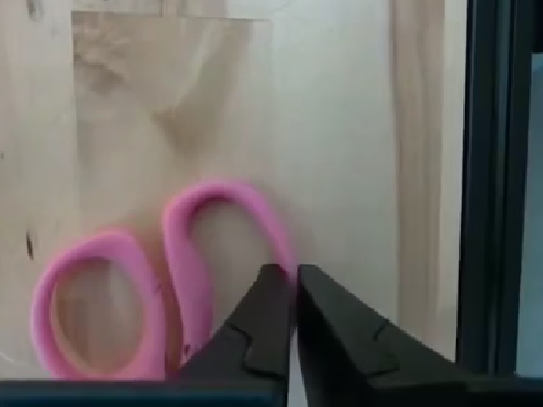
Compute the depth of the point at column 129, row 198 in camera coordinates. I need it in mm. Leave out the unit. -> 92
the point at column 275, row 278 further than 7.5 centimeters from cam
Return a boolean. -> true
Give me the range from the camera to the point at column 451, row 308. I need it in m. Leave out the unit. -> 0.11
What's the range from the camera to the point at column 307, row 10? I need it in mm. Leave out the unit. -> 94
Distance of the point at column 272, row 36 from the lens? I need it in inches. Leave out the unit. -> 4
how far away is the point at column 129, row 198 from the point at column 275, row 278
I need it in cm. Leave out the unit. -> 4
